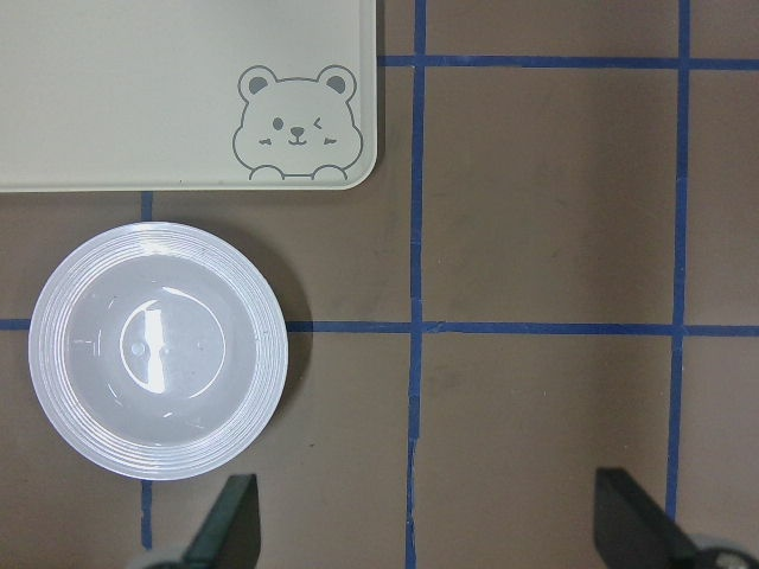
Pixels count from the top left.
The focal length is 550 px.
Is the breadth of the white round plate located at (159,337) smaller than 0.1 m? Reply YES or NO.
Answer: NO
